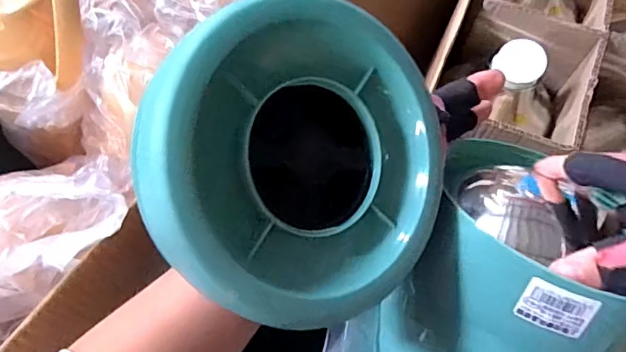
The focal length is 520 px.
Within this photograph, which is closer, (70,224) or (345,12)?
(345,12)

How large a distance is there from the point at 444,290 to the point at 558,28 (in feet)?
1.284

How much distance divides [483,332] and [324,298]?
0.100 meters

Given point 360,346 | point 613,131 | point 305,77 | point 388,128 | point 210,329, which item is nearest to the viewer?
point 305,77

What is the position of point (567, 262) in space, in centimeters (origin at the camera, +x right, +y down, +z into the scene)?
(13.1, 4.4, 27.5)

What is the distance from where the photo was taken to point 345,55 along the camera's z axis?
0.819 ft

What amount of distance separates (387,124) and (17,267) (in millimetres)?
263

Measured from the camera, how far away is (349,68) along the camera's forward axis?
252 millimetres

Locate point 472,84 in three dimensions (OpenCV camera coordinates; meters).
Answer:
(0.100, -0.058, 0.329)

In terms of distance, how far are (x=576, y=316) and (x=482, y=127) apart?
0.275 meters

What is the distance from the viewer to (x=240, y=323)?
0.316 meters

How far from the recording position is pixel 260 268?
221 millimetres

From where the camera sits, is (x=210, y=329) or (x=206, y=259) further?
(x=210, y=329)

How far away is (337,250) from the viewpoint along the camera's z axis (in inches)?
9.66

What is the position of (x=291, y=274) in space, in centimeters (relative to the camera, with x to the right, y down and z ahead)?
(-1.0, 4.3, 23.0)

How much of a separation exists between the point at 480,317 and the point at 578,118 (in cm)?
30.0

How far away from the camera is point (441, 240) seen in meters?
0.292

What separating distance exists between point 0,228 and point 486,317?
0.299 meters

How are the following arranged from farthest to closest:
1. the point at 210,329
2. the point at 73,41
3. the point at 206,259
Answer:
1. the point at 73,41
2. the point at 210,329
3. the point at 206,259

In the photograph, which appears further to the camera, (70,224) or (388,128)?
(70,224)

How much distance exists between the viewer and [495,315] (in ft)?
0.902

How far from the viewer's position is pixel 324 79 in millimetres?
246

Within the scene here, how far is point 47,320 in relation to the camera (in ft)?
1.226
